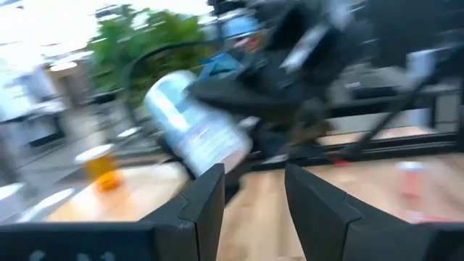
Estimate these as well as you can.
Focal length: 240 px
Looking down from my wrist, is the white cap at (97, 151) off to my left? yes
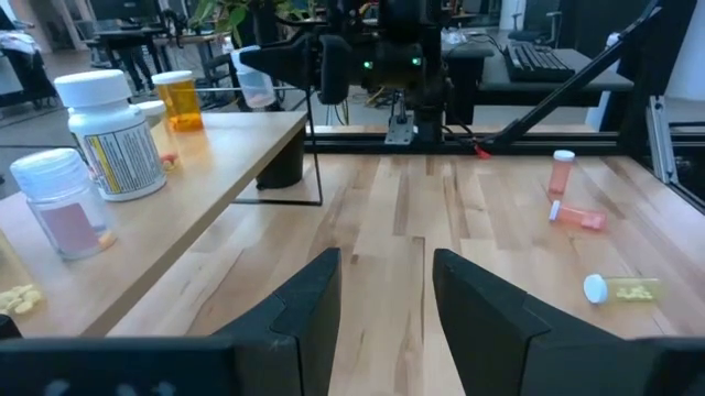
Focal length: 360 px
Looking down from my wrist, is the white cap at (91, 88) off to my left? yes
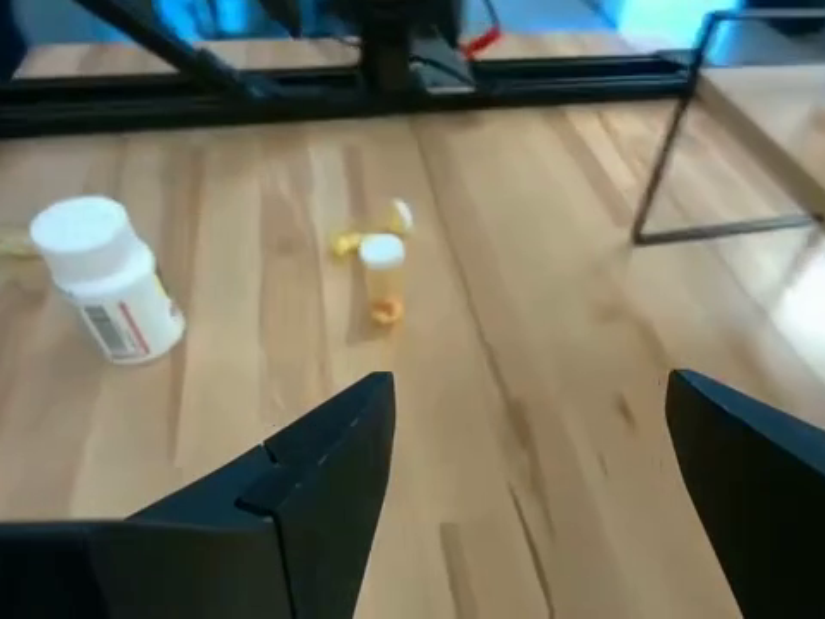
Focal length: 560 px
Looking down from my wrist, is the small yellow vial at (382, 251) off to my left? yes
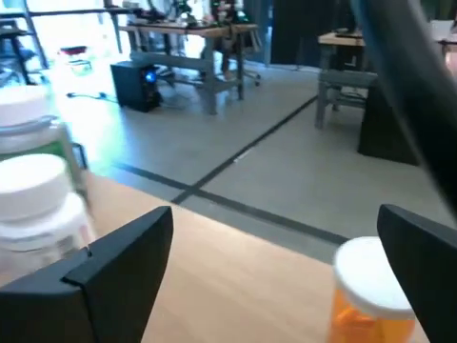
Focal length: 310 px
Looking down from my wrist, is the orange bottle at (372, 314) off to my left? no
